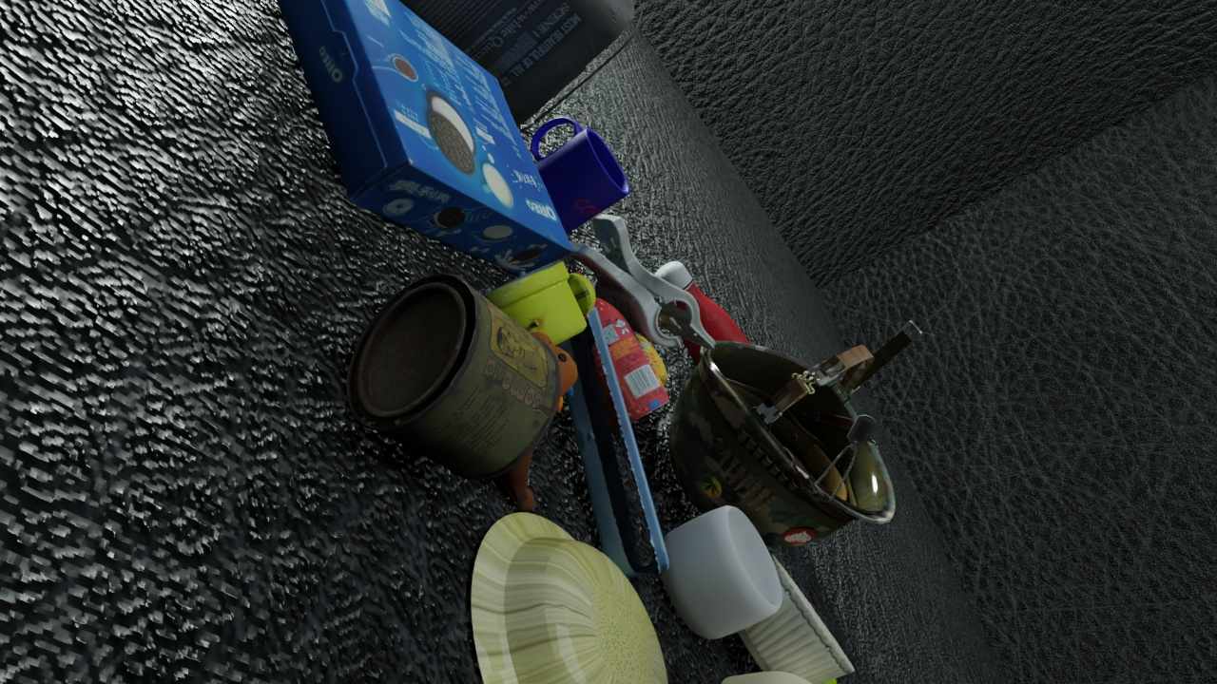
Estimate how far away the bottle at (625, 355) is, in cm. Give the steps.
Endpoints: (605, 300), (634, 423)
Real size ≈ 10.9 cm
Size in the image = √((634 - 605)² + (423 - 300)²) = 126 px
Focal length ≈ 870 px
Distance = focal length · real size / size in the image = 870 · 10.9 / 126 = 75.3 cm
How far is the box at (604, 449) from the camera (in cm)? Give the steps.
Endpoints: (588, 315), (658, 573)
Real size ≈ 20.3 cm
Size in the image = √((658 - 588)² + (573 - 315)²) = 267 px
Distance = focal length · real size / size in the image = 870 · 20.3 / 267 = 66.1 cm
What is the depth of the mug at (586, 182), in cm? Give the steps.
Endpoints: (549, 120), (600, 213)
Real size ≈ 11.0 cm
Size in the image = √((600 - 549)² + (213 - 120)²) = 106 px
Distance = focal length · real size / size in the image = 870 · 11.0 / 106 = 90.3 cm
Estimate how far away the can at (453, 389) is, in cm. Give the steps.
Endpoints: (366, 331), (549, 426)
Real size ≈ 11.1 cm
Size in the image = √((549 - 366)² + (426 - 331)²) = 206 px
Distance = focal length · real size / size in the image = 870 · 11.1 / 206 = 46.9 cm
